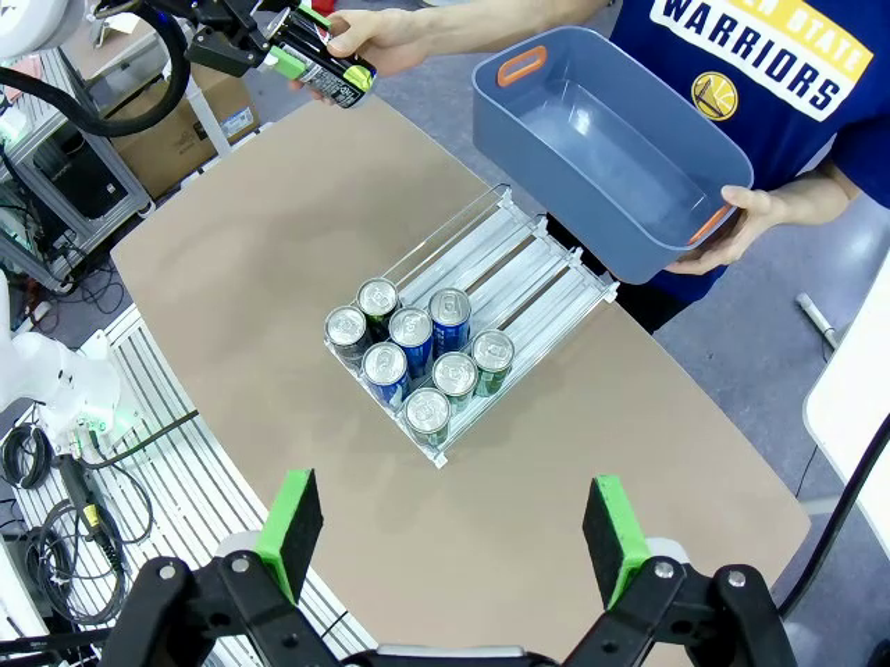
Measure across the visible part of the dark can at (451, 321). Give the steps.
Physical size: about 4.1 cm
Edges: (434, 323), (469, 319)
Size in the image = sqrt((469 - 434)^2 + (323 - 319)^2) = 35 px
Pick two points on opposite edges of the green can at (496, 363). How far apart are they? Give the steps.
Physical size: about 4.2 cm
Edges: (476, 363), (512, 363)
Size in the image = 512 - 476 = 36 px
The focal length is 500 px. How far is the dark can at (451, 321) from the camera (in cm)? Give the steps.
Depth = focal length * physical size / size in the image = 500 * 4.1 / 35 = 58.6 cm
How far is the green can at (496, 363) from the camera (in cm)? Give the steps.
Depth = focal length * physical size / size in the image = 500 * 4.2 / 36 = 58.3 cm
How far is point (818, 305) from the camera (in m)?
1.75
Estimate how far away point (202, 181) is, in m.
0.83
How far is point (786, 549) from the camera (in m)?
0.62
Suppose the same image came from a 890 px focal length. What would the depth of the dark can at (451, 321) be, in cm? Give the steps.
Depth = focal length * physical size / size in the image = 890 * 4.1 / 35 = 104.3 cm
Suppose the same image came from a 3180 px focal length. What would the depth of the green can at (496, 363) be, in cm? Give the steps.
Depth = focal length * physical size / size in the image = 3180 * 4.2 / 36 = 371.0 cm
